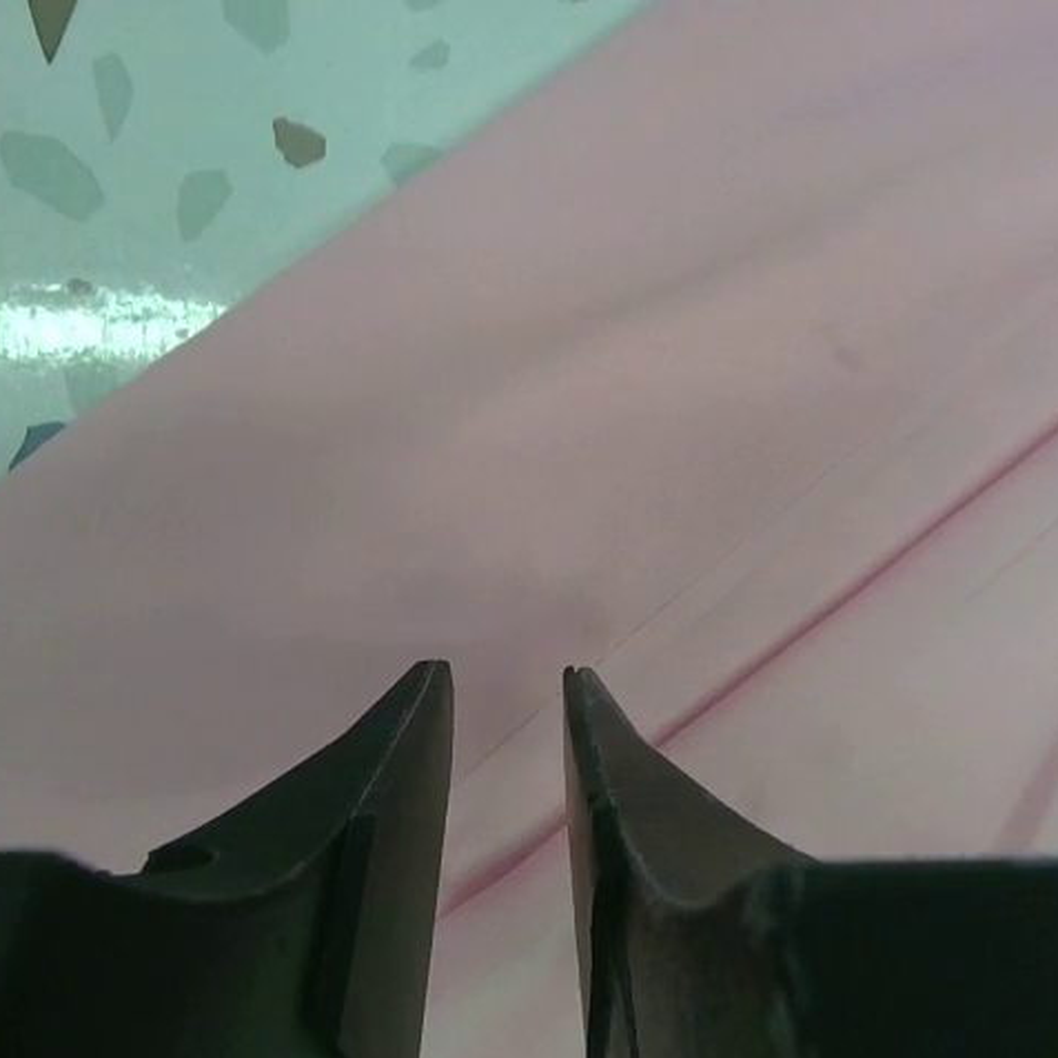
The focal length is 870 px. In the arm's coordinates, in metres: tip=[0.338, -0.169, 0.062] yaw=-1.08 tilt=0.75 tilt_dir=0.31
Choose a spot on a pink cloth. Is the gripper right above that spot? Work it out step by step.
Pink cloth: at (792, 382)
Going straight down, the gripper lands at: (478, 625)
Gap right in the picture ≈ 0.074 m
Gap up in the picture ≈ 0.055 m
Picture right, in the arm's axes = (cos(yaw), sin(yaw)) = (cos(-1.08), sin(-1.08)) = (0.471, -0.882)
Picture up, in the arm's axes = (-sin(yaw), cos(yaw)) = (0.882, 0.471)
Move = gap right · picture right + gap up · picture up = 0.074 · (0.471, -0.882) + 0.055 · (0.882, 0.471) = (0.083, -0.039) m
Target = tip + move = (0.338, -0.169) + (0.083, -0.039) = (0.421, -0.208) m
Length of the move = √(0.083² + (-0.039)²) = 0.092 m
Lined up (within 0.02 m)? 0.092 ≥ 0.02, so no
